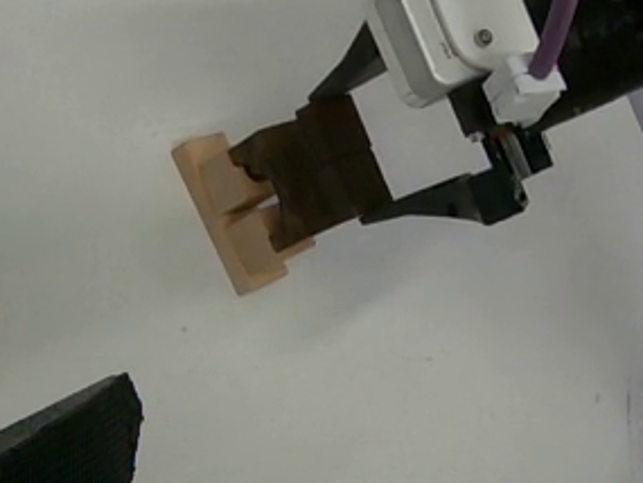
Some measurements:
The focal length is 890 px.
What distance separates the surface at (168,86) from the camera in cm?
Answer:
About 52 cm
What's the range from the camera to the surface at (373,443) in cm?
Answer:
About 54 cm
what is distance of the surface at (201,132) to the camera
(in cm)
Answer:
About 53 cm
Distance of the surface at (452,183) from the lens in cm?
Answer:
About 37 cm
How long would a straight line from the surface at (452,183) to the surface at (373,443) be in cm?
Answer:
About 22 cm
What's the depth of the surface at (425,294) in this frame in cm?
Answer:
About 61 cm
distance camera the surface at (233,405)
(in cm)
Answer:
About 48 cm
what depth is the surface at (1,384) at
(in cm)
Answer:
About 41 cm
